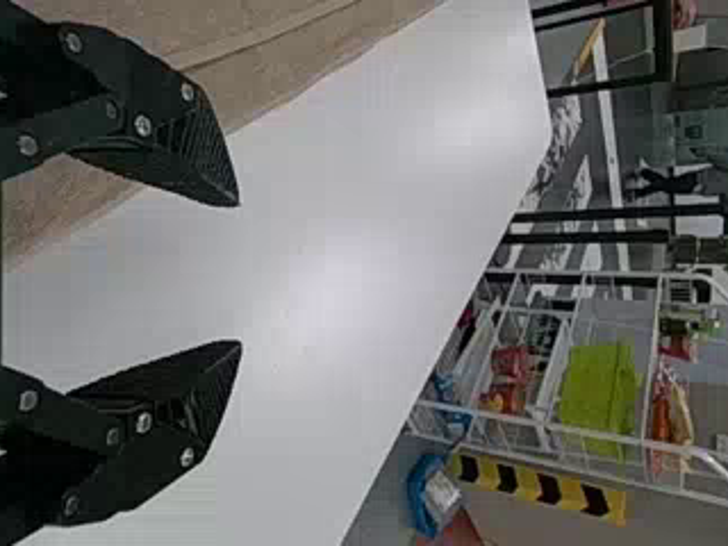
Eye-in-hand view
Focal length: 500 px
What's the depth to point <244, 164>? Use metres. Leave out the unit.
0.372
What's the depth to point <294, 467>? Use metres. Leave out the unit.
0.415
What's the depth to point <465, 467>? Use metres. Leave out the unit.
2.282
What's the depth to point <180, 483>? Use metres. Leave out the unit.
0.335
What's the depth to point <574, 126>? Use metres. Leave out the unit.
4.109
What's the depth to point <515, 513>? Use metres. Leave out the unit.
2.295
